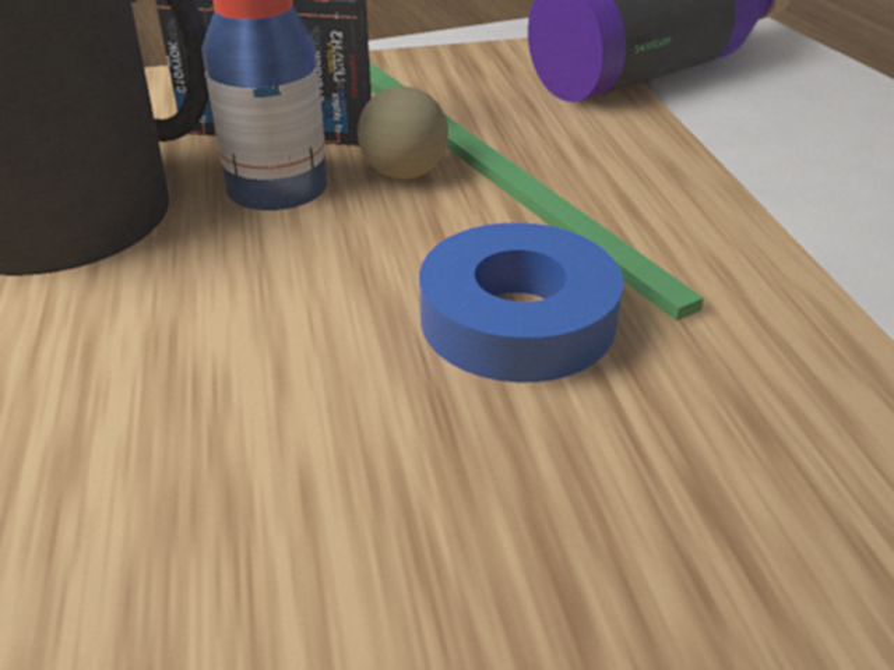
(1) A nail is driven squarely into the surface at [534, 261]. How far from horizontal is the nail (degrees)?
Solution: 0°.
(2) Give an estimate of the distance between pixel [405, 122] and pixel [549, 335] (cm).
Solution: 13.8cm.
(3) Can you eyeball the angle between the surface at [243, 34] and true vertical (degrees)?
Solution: 27°.
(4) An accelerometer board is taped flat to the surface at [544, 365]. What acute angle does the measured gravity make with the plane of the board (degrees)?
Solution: 0°.
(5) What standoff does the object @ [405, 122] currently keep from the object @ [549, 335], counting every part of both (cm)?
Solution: 6.3cm.
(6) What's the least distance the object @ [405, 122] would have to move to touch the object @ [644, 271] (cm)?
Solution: 1.3cm.
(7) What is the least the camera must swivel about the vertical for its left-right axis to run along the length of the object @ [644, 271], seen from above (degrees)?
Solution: 59°.
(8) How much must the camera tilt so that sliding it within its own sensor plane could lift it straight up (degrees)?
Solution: 38°.
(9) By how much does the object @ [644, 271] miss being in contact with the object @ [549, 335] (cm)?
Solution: 1.3cm.
